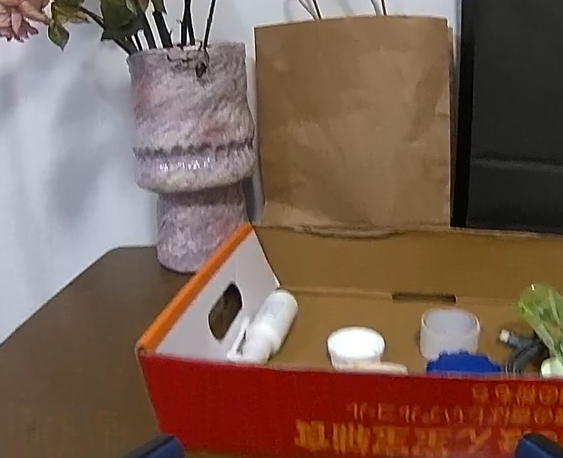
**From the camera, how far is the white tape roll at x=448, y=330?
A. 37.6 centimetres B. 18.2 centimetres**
A

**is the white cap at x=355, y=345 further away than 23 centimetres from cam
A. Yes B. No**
A

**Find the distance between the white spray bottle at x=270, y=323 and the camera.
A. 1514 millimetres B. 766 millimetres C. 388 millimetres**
C

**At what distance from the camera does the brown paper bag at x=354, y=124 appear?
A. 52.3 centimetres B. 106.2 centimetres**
A

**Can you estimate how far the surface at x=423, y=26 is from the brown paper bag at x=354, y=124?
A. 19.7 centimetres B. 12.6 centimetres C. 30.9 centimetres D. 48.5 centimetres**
B

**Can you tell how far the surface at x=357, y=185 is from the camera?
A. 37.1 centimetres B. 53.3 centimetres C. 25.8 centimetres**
B

